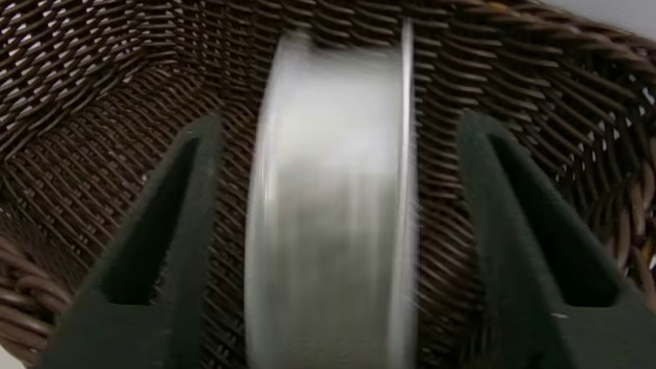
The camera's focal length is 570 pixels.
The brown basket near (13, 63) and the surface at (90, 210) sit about 0.093 metres from each other.
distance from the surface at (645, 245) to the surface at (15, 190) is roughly 0.279 metres
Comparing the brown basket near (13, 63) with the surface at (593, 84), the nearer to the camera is the surface at (593, 84).
